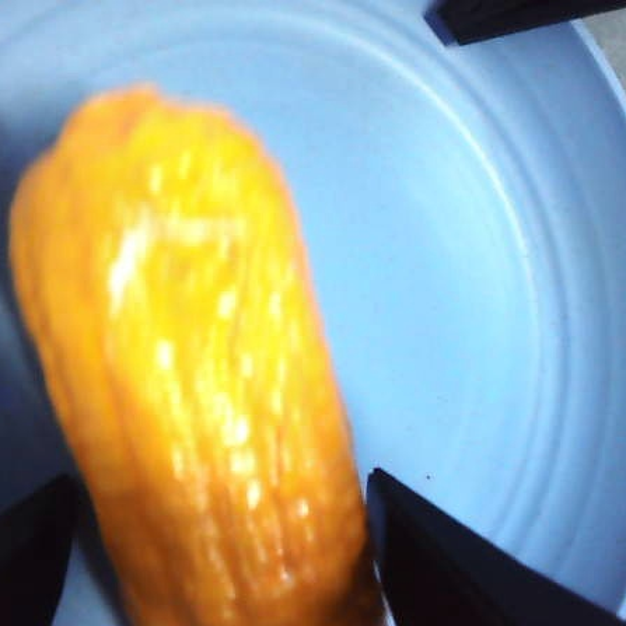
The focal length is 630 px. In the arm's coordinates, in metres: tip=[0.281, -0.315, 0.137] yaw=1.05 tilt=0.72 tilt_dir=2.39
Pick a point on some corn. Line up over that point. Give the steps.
Corn: pixel (199, 420)
Where the gripper would land: (228, 489)
Gap right in the image ≈ -0.011 m
Gap up in the image ≈ 0.007 m
Image right, in the arm's axes = (cos(yaw), sin(yaw)) = (cos(1.05), sin(1.05)) = (0.498, 0.867)
Image up, in the arm's axes = (-sin(yaw), cos(yaw)) = (-0.867, 0.498)
Move = gap right × image right + gap up × image up = -0.011 × (0.498, 0.867) + 0.007 × (-0.867, 0.498) = (-0.012, -0.006) m
New position = tip + move = (0.281, -0.315) + (-0.012, -0.006) = (0.269, -0.321) m
Length of the move = √((-0.012)² + (-0.006)²) = 0.013 m
Already lined up (within 0.02 m)? 0.013 < 0.02, so yes
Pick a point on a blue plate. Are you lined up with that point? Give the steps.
Blue plate: pixel (493, 280)
Where the gripper would land: (228, 489)
Gap right in the image ≈ 0.078 m
Gap up in the image ≈ 0.059 m
Image right, in the arm's axes = (cos(yaw), sin(yaw)) = (cos(1.05), sin(1.05)) = (0.498, 0.867)
Image up, in the arm's axes = (-sin(yaw), cos(yaw)) = (-0.867, 0.498)
Move = gap right × image right + gap up × image up = 0.078 × (0.498, 0.867) + 0.059 × (-0.867, 0.498) = (-0.012, 0.097) m
New position = tip + move = (0.281, -0.315) + (-0.012, 0.097) = (0.269, -0.218) m
Length of the move = √((-0.012)² + 0.097²) = 0.098 m
Lined up (within 0.02 m)? 0.098 ≥ 0.02, so no
